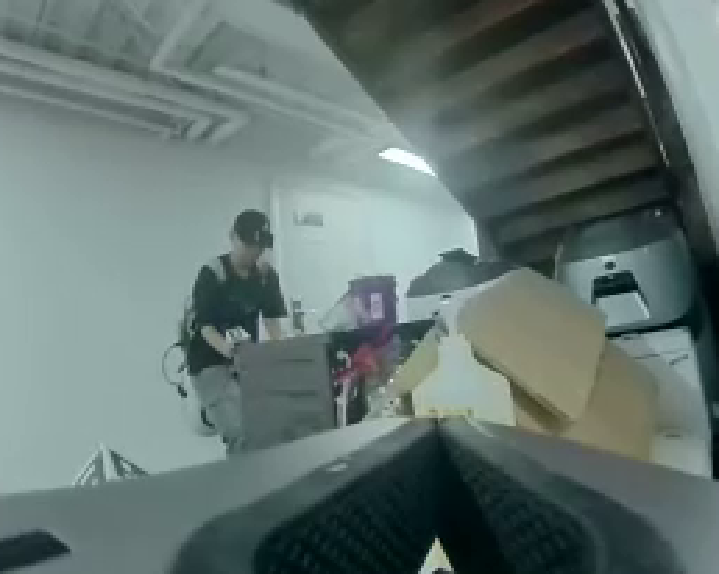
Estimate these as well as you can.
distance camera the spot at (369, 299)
Somewhere near 146.0 centimetres.

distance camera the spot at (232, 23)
Somewhere near 188.3 centimetres.

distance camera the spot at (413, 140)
Somewhere near 244.5 centimetres.

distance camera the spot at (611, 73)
Somewhere near 162.2 centimetres.

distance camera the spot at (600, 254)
Somewhere near 142.1 centimetres.

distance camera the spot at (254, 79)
Somewhere near 231.6 centimetres.

